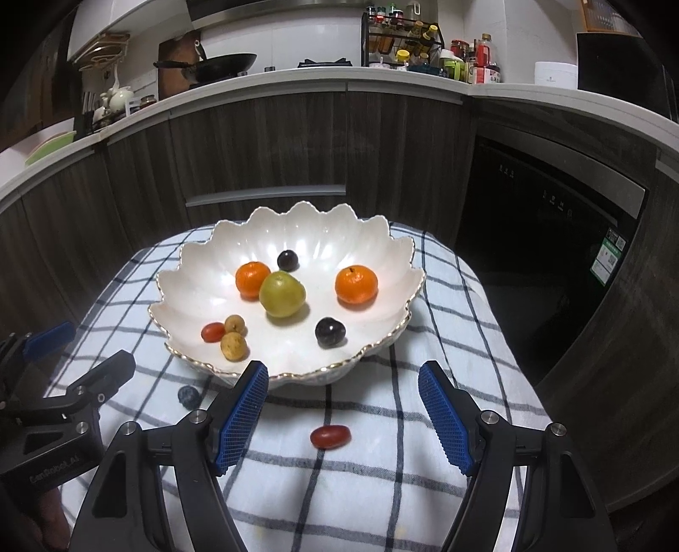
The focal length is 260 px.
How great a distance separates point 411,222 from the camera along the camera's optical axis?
873mm

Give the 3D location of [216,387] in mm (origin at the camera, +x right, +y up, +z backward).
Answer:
(-118, -88, -212)

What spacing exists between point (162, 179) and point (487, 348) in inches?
40.85

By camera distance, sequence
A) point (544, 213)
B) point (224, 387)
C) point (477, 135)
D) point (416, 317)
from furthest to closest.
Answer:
point (477, 135), point (544, 213), point (416, 317), point (224, 387)

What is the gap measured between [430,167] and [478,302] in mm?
623

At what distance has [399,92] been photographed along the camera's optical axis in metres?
0.58

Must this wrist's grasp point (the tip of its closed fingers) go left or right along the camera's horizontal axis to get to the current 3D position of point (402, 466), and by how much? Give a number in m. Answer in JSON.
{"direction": "right", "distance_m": 0.042}

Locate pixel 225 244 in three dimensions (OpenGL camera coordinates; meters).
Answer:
(-0.161, 0.064, -0.326)

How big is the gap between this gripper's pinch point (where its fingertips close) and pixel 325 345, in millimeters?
112

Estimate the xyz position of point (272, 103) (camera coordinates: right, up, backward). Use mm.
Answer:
(-209, 550, -598)

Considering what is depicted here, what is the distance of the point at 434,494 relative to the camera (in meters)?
0.14

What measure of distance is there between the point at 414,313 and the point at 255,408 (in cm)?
21.7

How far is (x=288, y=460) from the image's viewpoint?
16.5cm

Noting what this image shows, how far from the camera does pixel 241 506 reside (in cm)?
13.1

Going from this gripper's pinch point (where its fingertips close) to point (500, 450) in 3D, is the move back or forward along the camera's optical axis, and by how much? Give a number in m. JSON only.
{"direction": "back", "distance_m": 0.073}

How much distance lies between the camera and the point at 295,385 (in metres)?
0.22

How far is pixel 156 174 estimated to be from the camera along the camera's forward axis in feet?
2.28

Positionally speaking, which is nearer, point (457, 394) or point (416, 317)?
point (457, 394)

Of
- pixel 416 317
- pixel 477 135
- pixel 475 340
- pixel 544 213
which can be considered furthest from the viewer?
pixel 477 135

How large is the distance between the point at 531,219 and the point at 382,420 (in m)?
0.53

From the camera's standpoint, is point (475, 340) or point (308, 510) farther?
point (475, 340)

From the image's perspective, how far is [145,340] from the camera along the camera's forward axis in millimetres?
245

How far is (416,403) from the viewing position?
0.651ft

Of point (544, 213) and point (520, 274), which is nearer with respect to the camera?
point (544, 213)

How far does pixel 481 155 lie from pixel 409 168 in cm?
23.6

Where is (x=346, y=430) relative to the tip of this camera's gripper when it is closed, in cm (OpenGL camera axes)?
(0.1, -6.7, -4.8)

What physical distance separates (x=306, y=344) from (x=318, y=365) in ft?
0.10
